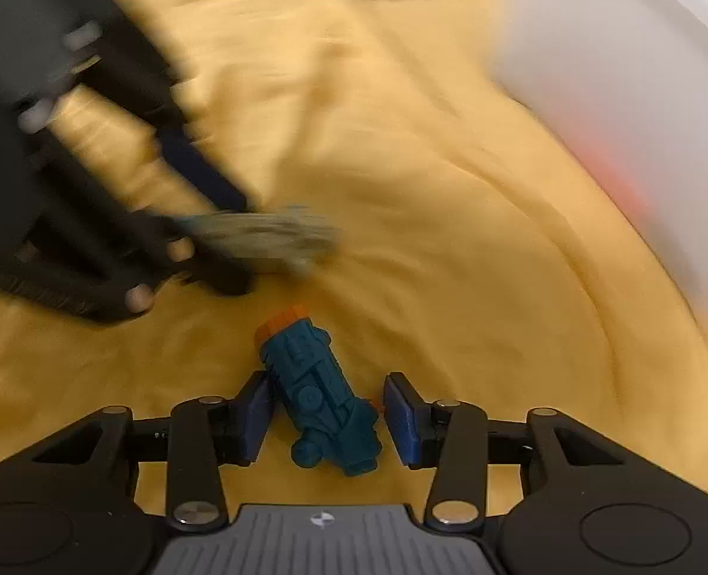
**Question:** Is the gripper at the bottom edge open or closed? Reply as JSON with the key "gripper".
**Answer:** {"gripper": "open"}

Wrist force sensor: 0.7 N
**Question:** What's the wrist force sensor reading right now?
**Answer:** The wrist force sensor reads 0.7 N.

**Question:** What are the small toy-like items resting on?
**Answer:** They are resting on a wrinkled yellow cloth.

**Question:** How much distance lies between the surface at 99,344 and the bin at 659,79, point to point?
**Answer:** 26.7 centimetres.

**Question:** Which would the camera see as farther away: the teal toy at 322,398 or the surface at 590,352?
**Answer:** The surface at 590,352.

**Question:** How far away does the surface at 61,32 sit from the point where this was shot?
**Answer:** 9.0 centimetres.

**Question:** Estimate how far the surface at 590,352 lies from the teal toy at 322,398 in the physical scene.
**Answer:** 11.7 centimetres.

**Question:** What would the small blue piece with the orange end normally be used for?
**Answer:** It looks like a small toy, so it would normally be used for play.

